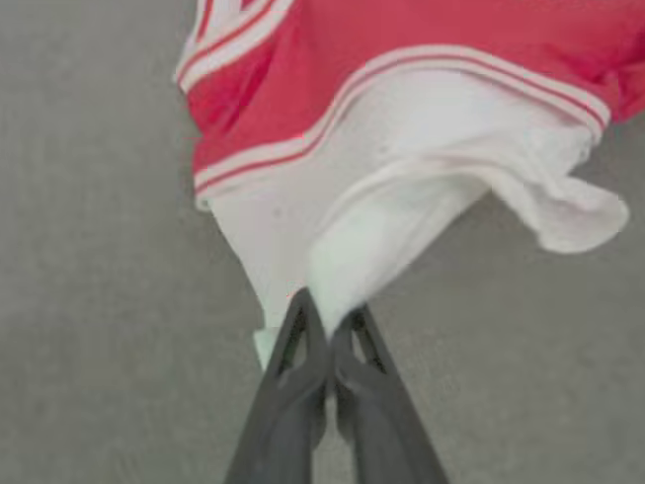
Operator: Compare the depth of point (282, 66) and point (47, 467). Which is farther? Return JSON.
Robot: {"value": "point (282, 66)"}
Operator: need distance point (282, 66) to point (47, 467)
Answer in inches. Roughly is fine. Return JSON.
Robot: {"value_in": 8}
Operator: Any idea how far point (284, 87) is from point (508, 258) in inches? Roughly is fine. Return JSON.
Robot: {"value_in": 5}
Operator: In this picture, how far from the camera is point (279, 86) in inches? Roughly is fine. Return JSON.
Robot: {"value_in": 9}
